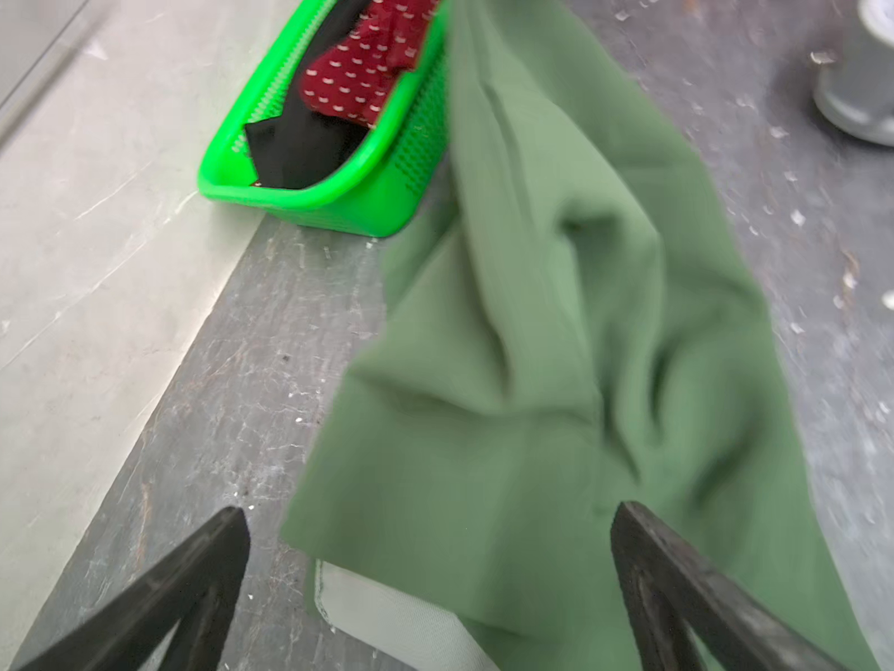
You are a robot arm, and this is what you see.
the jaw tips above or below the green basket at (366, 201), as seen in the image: below
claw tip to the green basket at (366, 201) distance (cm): 25.3
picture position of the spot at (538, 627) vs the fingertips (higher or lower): lower
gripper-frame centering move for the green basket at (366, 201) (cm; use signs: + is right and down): -5.2, -3.2
